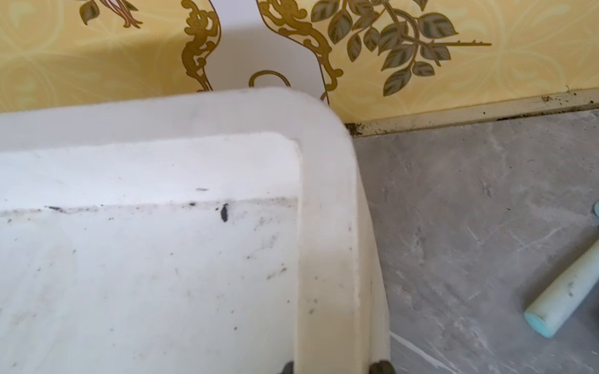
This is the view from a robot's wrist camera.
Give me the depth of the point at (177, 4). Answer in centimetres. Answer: ~32.0cm
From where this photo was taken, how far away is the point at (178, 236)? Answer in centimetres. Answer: ~13.8cm
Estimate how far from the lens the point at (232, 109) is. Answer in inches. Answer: ~4.3in
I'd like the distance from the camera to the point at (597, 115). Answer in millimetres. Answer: ~352mm
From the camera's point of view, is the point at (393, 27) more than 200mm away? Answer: yep
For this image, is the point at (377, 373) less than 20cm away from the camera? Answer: yep
